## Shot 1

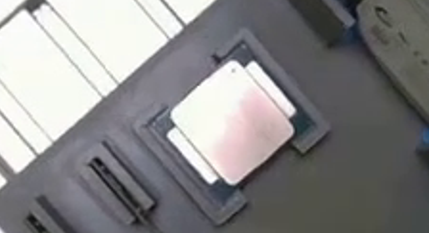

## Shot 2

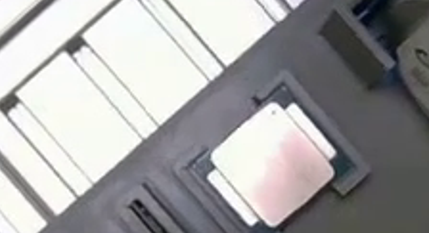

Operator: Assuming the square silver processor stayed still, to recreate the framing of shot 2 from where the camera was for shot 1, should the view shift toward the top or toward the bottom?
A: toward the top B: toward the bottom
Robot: A: toward the top
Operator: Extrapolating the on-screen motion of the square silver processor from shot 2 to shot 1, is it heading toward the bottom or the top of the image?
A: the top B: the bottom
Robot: A: the top
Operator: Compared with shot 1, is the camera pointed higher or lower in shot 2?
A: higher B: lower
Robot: A: higher
